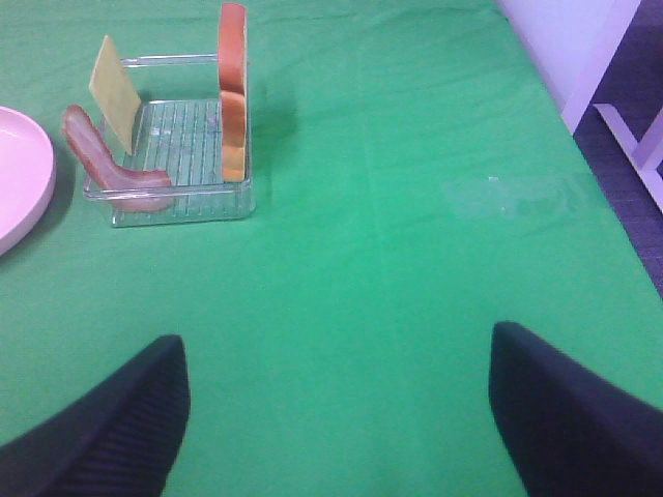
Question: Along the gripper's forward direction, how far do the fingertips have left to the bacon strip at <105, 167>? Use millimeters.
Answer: ~328mm.

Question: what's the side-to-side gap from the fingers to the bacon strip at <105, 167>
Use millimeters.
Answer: 182mm left.

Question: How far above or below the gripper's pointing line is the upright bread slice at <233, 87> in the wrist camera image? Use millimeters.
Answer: 32mm up.

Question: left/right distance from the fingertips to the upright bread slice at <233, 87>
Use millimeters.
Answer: 70mm left.

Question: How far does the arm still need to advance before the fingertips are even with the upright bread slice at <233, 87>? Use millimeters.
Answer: ~320mm.

